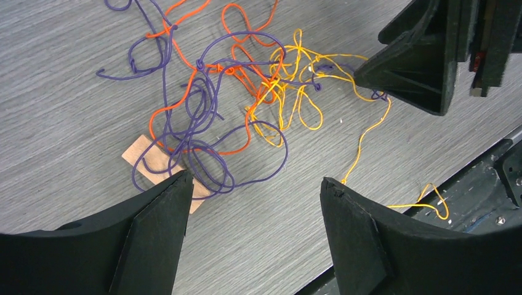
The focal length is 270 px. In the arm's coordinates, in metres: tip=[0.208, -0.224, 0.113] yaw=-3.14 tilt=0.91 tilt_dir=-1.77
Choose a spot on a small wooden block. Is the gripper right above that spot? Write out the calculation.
Small wooden block: at (156, 158)
Going straight down, the gripper lands at: (229, 169)
Gap right in the image: about -0.063 m
Gap up in the image: about 0.011 m
Image right, in the arm's axes = (cos(yaw), sin(yaw)) = (cos(-3.14), sin(-3.14)) = (-1.000, -0.002)
Image up, in the arm's axes = (-sin(yaw), cos(yaw)) = (0.002, -1.000)
Move = gap right * image right + gap up * image up = -0.063 * (-1.000, -0.002) + 0.011 * (0.002, -1.000) = (0.063, -0.011) m
Goal = tip + move = (0.208, -0.224) + (0.063, -0.011) = (0.271, -0.235) m
Length of the move = sqrt(0.063^2 + (-0.011)^2) = 0.064 m
Lined up (within 0.02 m)? 0.064 >= 0.02, so no
